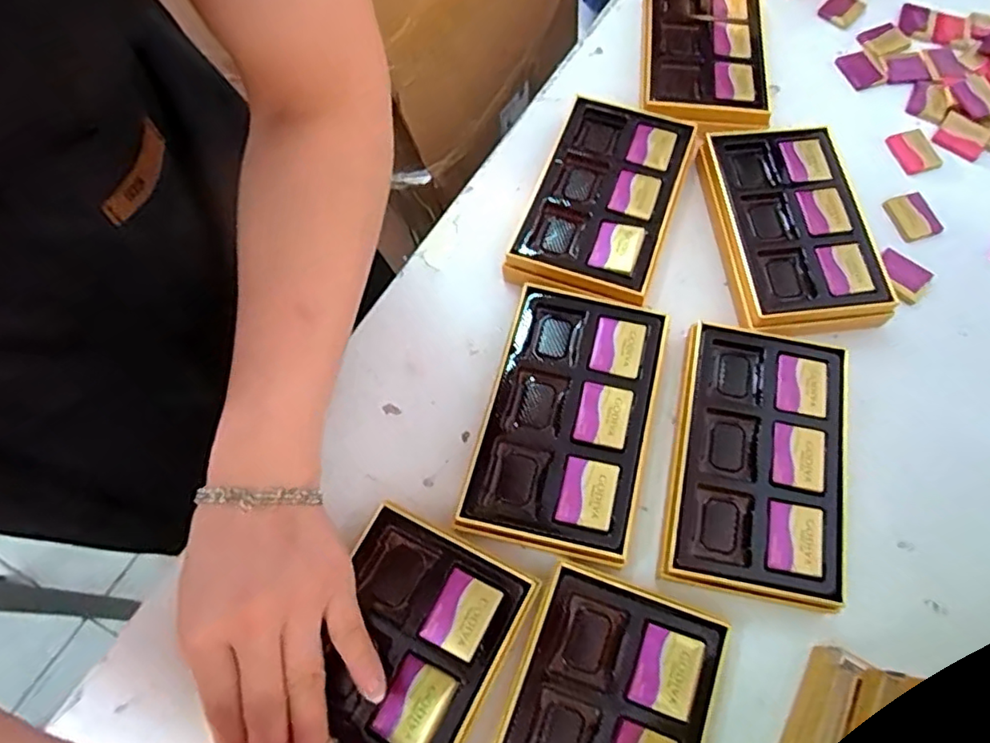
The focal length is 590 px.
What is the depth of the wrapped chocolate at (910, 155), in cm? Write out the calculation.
Edges: (901, 132), (926, 171)
Physical size ≈ 3.9 cm
Size in pixels = sqrt((926 - 901)^2 + (171 - 132)^2) = 46 px
Distance from the camera = focal length * physical size / size in pixels = 590 * 3.9 / 46 = 50.0 cm
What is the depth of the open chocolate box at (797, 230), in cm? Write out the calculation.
Edges: (767, 130), (823, 332)
Physical size ≈ 15.7 cm
Size in pixels = sqrt((823 - 767)^2 + (332 - 130)^2) = 210 px
Distance from the camera = focal length * physical size / size in pixels = 590 * 15.7 / 210 = 44.1 cm
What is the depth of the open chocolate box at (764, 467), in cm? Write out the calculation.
Edges: (751, 330), (751, 594)
Physical size ≈ 16.6 cm
Size in pixels = 594 - 330 = 264 px
Distance from the camera = focal length * physical size / size in pixels = 590 * 16.6 / 264 = 37.1 cm
